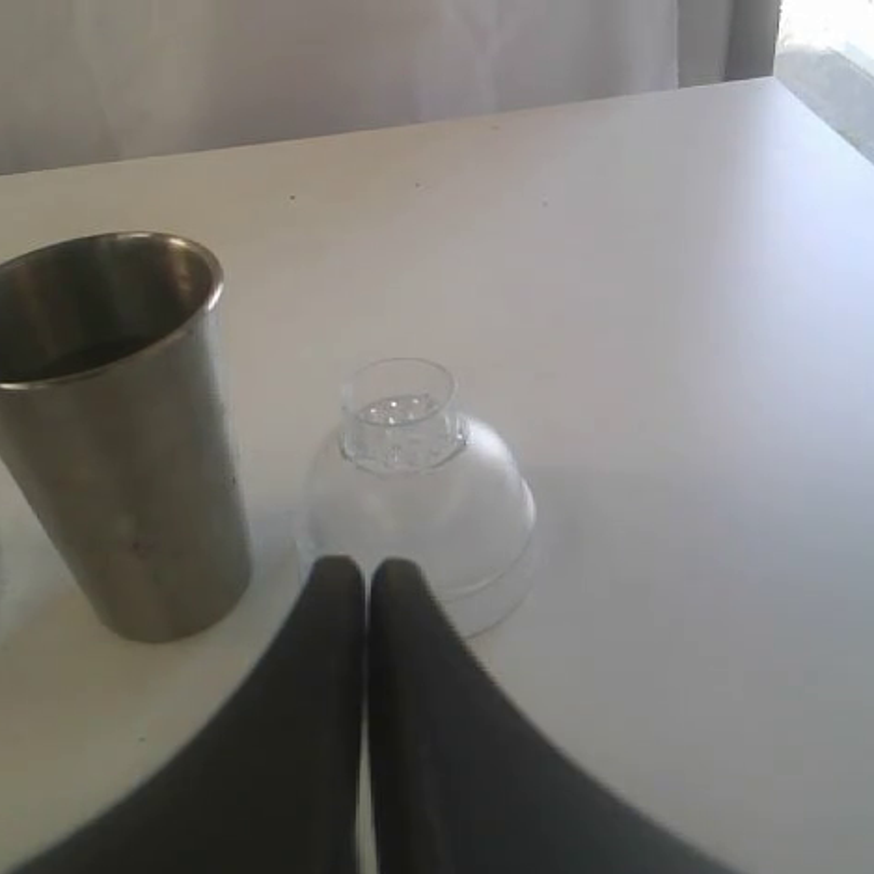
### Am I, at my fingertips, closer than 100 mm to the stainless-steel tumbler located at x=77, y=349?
No.

